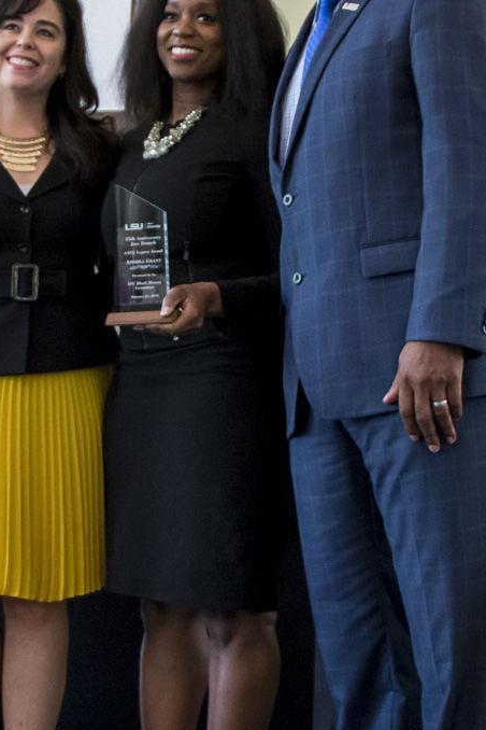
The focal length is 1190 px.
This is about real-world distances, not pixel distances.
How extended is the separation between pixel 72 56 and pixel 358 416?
0.89 m

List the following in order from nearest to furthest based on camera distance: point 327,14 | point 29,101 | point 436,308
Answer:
point 436,308 < point 327,14 < point 29,101

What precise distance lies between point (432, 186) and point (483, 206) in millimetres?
62

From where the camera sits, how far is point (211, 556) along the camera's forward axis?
170 centimetres

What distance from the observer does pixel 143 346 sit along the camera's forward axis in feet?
5.87

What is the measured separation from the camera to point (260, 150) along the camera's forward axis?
1.79m

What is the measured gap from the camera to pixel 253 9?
185cm

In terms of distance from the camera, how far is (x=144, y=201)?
169 cm

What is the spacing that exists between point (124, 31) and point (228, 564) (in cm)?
236

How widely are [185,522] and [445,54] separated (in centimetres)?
75

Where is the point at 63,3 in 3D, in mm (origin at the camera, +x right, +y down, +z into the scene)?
(-300, -604, 1971)

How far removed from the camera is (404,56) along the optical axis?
1.45 m

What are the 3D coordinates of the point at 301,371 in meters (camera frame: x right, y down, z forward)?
(0.08, 0.01, 1.54)

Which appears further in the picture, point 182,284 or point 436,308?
point 182,284

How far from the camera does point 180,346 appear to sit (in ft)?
5.79

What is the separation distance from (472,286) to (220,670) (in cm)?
69

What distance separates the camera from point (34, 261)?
186cm

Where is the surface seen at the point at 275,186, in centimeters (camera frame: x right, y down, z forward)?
(4, -24, 163)

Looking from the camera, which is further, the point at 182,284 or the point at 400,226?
the point at 182,284

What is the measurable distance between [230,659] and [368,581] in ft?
0.93

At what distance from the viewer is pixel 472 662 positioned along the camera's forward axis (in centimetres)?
137

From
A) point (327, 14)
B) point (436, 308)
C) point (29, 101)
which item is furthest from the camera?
point (29, 101)
